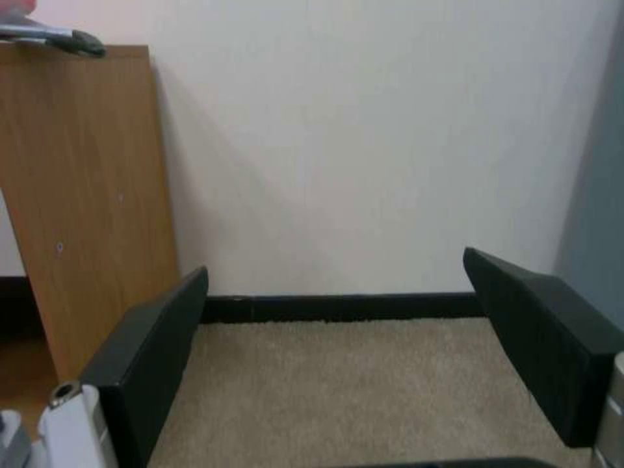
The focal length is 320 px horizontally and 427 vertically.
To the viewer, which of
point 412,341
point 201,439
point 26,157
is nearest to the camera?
point 26,157

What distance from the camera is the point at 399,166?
24.64 inches

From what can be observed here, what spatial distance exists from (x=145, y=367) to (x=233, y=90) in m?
0.55

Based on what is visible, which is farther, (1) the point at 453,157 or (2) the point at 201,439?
(1) the point at 453,157

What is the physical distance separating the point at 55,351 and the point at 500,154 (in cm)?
74.4

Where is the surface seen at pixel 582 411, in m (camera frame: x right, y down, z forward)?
(0.063, 0.032, 0.073)

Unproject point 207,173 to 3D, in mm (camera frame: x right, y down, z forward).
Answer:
(-206, -84, 618)

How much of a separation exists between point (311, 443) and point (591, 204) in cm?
61.6

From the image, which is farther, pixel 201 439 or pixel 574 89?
pixel 574 89

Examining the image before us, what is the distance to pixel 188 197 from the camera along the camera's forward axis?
2.076ft

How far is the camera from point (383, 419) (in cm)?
54.1

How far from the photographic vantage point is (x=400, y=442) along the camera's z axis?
0.51 meters

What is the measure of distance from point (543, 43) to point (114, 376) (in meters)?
0.73

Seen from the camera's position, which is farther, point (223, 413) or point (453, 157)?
point (453, 157)

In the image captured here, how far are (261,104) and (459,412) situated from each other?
1.789 feet

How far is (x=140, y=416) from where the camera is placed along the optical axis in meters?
0.08

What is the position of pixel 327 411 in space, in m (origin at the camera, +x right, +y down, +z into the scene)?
(0.027, 0.238, 0.554)

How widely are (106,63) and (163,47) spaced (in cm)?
14.5

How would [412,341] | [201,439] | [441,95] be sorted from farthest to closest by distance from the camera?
[412,341] → [441,95] → [201,439]

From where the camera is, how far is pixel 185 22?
54.0 cm

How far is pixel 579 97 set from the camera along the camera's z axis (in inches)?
23.41

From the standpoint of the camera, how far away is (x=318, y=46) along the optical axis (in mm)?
557

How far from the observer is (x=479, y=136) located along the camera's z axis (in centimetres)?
61.2
